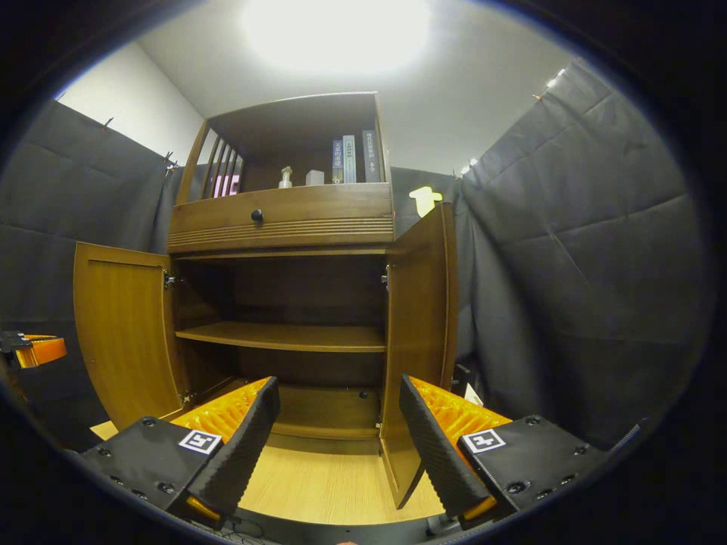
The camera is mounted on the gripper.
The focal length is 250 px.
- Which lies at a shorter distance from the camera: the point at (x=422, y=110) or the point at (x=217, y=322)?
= point at (x=217, y=322)
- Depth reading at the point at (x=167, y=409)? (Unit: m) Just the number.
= 0.375
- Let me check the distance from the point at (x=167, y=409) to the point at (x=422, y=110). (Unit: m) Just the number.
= 2.304
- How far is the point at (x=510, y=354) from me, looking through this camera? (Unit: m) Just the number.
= 0.827
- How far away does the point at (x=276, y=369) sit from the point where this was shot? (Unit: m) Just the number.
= 0.847
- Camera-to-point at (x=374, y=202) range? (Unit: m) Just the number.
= 0.469
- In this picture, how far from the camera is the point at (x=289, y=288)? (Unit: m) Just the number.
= 0.885
